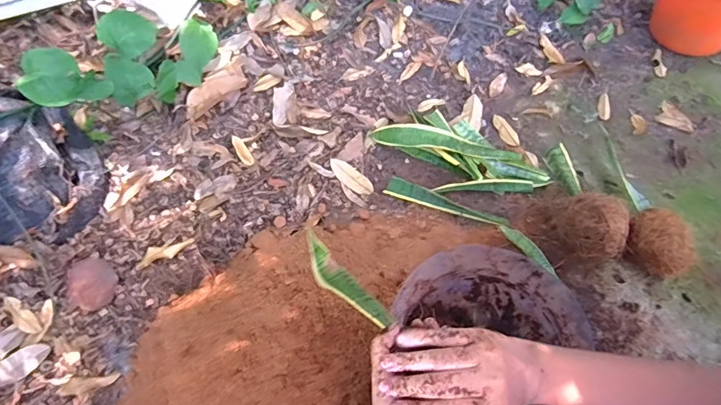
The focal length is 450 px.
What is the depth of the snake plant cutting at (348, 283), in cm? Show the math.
Edges: (306, 232), (392, 323)
Actual size ≈ 16.0 cm
Size in pixels = √((392 − 306)² + (323 − 232)²) = 125 px
Distance = focal length × actual size ÷ size in pixels = 450 × 16.0 ÷ 125 = 57.6 cm
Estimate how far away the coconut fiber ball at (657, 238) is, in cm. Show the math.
Edges: (626, 248), (696, 248)
Actual size ≈ 12.7 cm
Size in pixels = 696 − 626 = 70 px
Distance = focal length × actual size ÷ size in pixels = 450 × 12.7 ÷ 70 = 81.6 cm
